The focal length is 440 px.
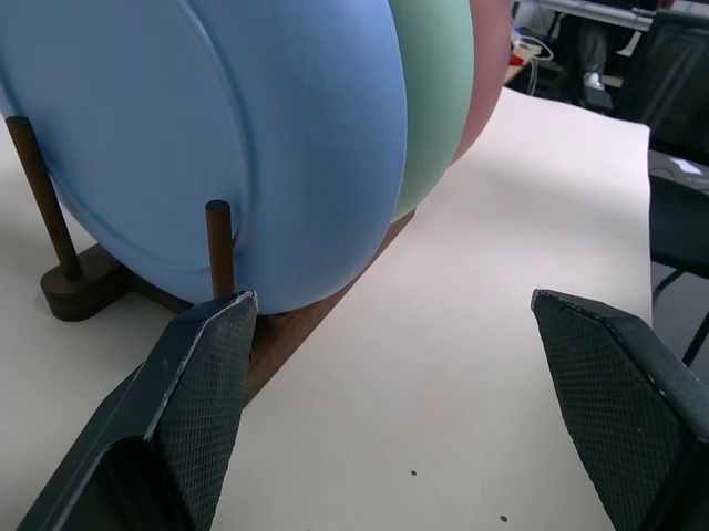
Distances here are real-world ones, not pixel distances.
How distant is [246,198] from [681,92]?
1.379 metres

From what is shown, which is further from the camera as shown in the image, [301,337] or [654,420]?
[301,337]

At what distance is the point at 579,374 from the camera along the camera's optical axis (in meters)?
0.081

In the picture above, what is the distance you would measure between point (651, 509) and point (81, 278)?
0.242m

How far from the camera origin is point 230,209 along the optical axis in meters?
0.141

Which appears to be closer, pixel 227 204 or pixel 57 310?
pixel 227 204

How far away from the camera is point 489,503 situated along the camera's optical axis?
171 millimetres

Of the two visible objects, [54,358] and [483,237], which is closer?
[54,358]

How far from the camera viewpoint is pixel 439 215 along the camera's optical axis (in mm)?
340

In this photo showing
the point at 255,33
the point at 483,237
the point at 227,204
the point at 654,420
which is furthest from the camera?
the point at 483,237

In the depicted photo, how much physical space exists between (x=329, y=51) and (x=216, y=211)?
6.0 centimetres

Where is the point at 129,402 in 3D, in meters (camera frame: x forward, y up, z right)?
(0.060, -0.019, -0.031)

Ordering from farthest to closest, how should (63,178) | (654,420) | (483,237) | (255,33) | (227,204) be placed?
(483,237)
(63,178)
(227,204)
(255,33)
(654,420)

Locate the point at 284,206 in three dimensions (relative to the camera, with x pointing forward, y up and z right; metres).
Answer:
(0.133, 0.018, -0.021)

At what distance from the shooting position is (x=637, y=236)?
0.365m

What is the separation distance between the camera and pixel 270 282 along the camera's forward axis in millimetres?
162

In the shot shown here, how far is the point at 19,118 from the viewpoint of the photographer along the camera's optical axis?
172mm

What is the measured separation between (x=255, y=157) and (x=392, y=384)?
13.1 cm

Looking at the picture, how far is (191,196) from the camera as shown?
0.151 metres

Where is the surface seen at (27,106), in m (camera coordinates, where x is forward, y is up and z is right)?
(0.173, 0.064, -0.130)

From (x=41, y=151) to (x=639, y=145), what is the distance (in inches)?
24.92

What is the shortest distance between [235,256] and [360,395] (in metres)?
0.091

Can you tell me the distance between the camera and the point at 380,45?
115mm
